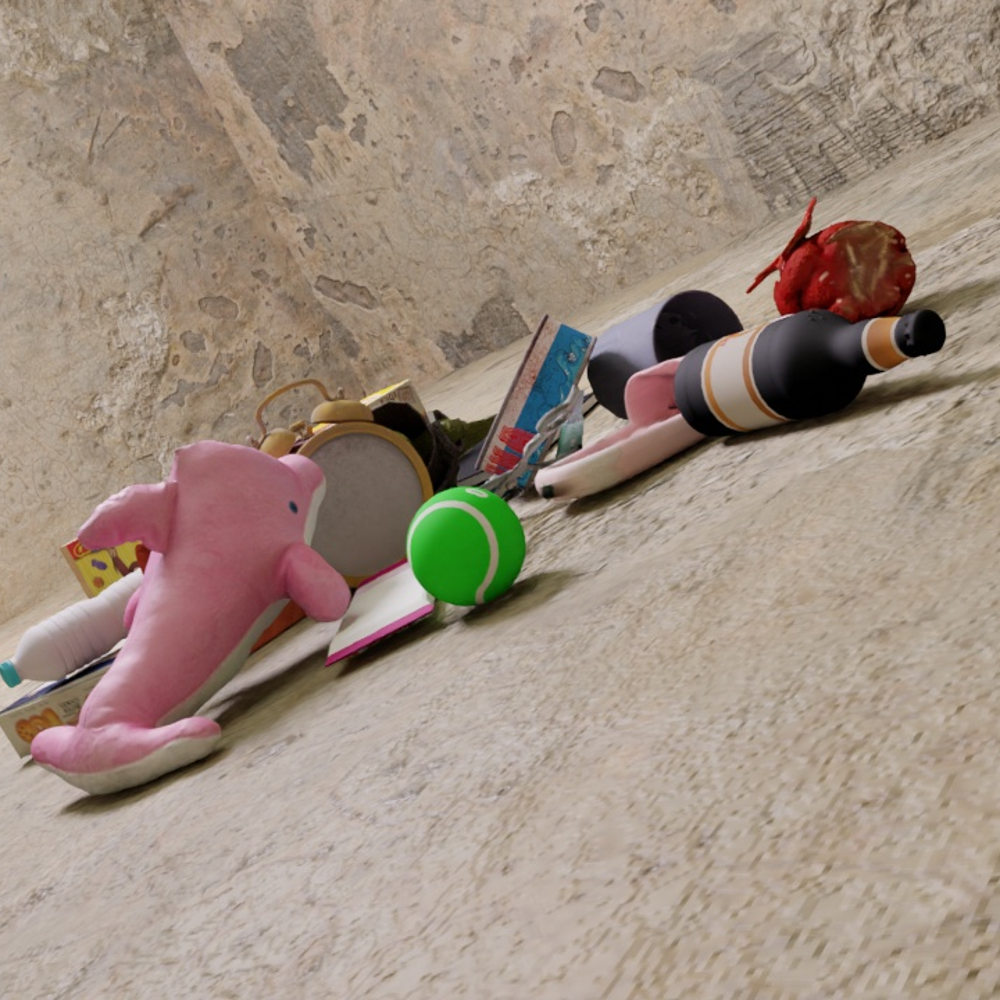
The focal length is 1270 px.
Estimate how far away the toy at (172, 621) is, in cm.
76.9
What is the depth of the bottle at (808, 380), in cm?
71.8
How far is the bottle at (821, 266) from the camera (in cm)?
89.4
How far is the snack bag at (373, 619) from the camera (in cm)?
79.8
